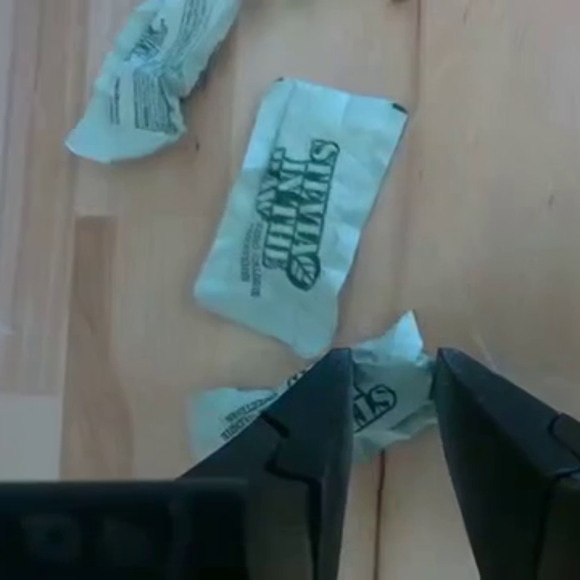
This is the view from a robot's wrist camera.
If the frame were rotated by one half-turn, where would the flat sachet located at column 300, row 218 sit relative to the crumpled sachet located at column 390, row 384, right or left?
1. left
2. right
2
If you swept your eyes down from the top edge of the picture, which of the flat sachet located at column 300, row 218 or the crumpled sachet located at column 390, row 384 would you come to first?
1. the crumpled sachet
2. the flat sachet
2
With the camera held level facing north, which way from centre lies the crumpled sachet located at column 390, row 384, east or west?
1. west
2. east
2
